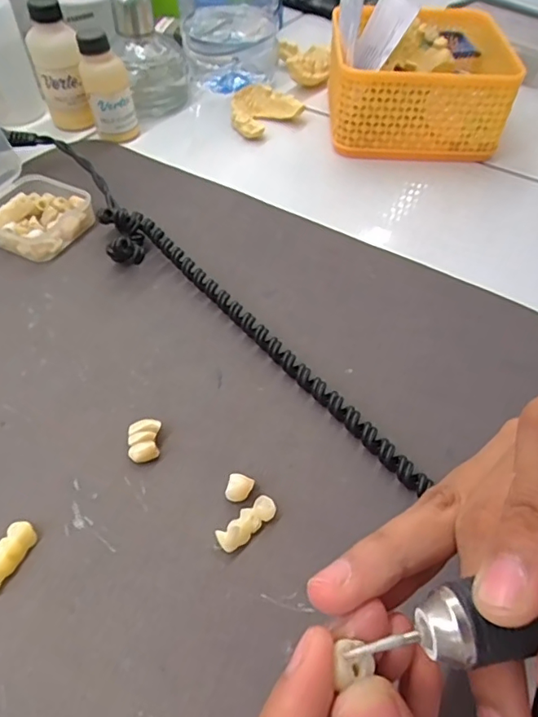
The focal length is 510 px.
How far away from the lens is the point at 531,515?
4.18 inches

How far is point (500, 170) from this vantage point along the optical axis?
1.223ft

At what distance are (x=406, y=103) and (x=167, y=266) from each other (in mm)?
207

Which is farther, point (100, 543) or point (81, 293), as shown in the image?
point (81, 293)

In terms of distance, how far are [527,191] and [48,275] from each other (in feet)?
1.08

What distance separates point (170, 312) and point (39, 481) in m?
0.11

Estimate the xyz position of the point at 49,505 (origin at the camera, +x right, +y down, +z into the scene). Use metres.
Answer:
(-0.090, 0.060, 0.212)

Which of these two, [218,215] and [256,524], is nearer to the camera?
[256,524]

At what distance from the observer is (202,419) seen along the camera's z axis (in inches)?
9.50

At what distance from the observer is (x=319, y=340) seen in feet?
0.89

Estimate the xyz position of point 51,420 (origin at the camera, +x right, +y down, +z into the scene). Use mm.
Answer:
(-99, 28, 235)

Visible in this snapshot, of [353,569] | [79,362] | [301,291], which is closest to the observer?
[353,569]

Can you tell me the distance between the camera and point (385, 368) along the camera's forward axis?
26.0cm

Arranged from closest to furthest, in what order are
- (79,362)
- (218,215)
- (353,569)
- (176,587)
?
(353,569)
(176,587)
(79,362)
(218,215)

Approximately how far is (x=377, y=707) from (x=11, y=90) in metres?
0.46

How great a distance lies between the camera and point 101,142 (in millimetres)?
391

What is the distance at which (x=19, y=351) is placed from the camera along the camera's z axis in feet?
0.87

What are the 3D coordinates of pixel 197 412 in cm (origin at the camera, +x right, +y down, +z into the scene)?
(-3.4, 2.6, 24.3)

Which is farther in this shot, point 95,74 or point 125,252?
point 95,74

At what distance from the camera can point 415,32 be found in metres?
0.39

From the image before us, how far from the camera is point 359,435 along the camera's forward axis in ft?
0.76

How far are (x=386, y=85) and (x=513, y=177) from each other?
0.12 m

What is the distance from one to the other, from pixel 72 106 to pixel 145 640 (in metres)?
0.37
